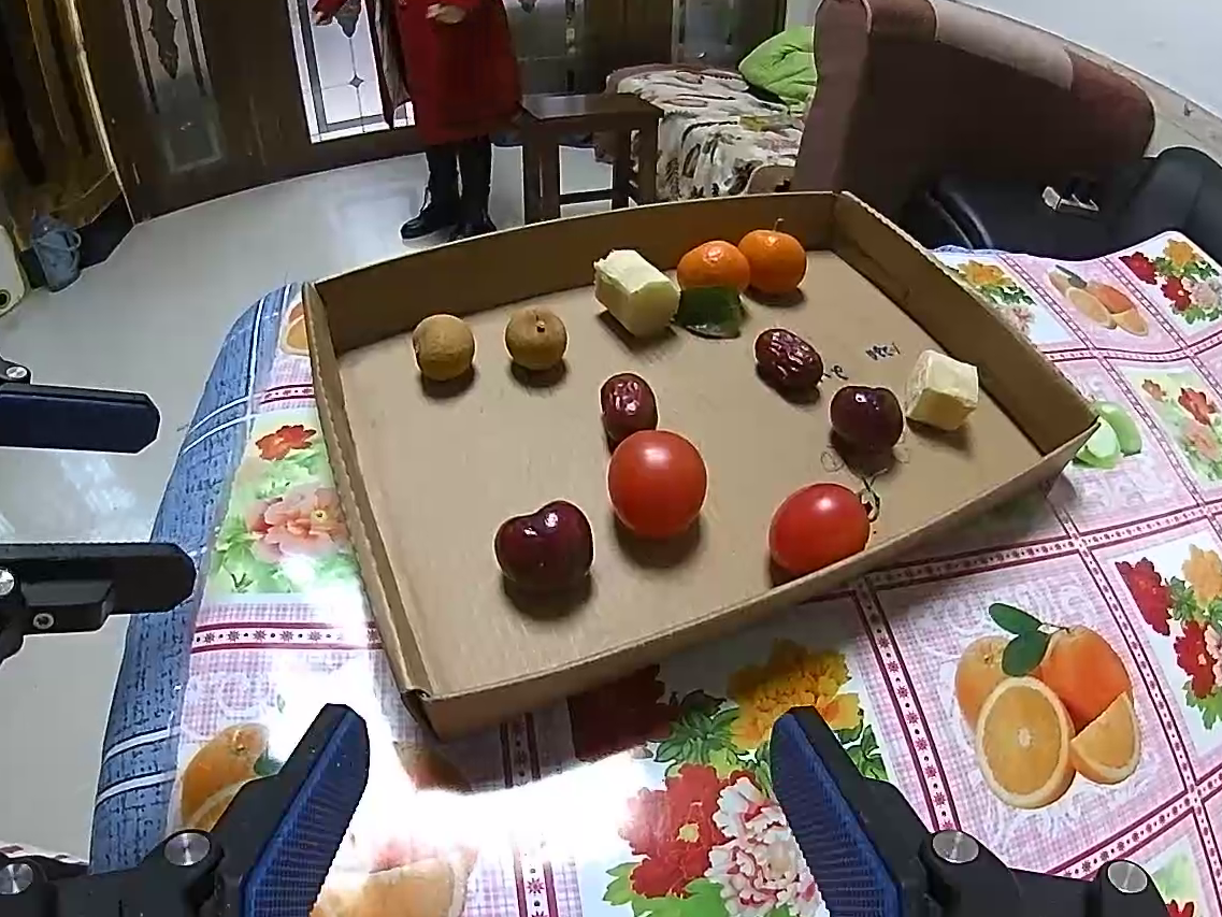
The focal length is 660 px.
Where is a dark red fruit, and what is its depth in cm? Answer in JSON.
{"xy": [545, 548], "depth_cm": 19.7}
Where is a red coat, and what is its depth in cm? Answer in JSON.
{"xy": [468, 92], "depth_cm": 153.3}
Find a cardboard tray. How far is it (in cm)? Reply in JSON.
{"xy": [431, 471], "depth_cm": 24.4}
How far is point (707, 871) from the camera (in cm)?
16.1
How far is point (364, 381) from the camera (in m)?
0.278
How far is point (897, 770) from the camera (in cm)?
17.6
